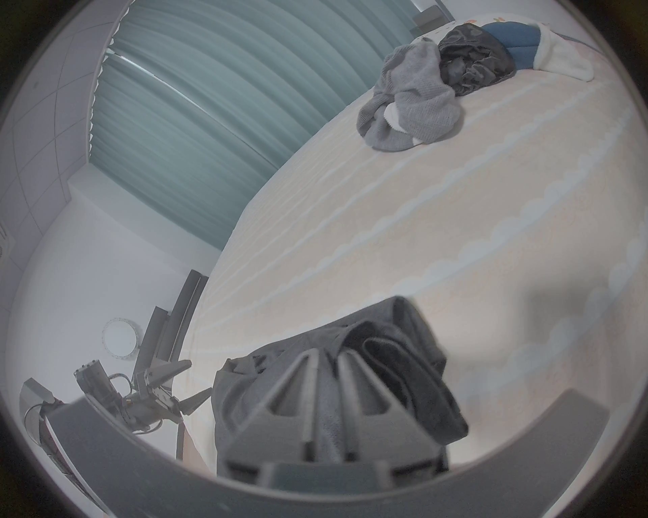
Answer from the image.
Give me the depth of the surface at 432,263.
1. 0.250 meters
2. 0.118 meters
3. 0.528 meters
2
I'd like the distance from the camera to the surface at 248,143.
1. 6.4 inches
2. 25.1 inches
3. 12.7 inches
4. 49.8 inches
4
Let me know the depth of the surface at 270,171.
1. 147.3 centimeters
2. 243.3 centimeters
1
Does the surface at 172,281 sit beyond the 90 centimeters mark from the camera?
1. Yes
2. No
1
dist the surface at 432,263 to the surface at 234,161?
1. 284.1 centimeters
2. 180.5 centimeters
2
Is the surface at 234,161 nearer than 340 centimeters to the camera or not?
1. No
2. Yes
2
